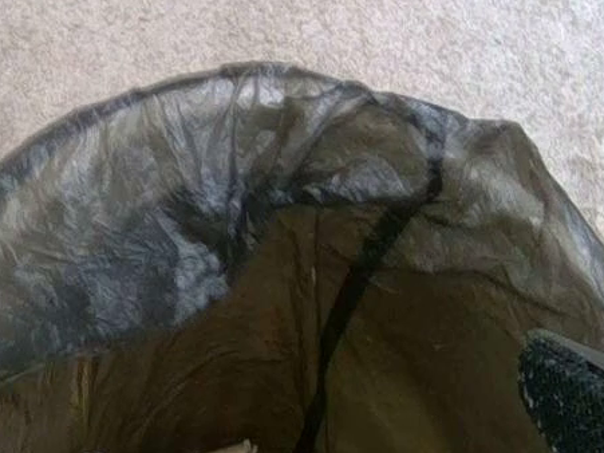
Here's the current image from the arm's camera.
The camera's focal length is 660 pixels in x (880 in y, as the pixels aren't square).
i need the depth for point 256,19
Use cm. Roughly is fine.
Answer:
Depth: 65 cm.
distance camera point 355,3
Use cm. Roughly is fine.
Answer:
I'd say 71 cm.
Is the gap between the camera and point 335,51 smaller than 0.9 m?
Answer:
Yep.
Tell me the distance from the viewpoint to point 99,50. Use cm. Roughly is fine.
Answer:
I'd say 57 cm.
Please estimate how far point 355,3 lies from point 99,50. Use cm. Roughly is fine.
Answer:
Somewhere around 28 cm.
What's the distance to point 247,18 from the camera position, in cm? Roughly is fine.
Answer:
I'd estimate 65 cm.
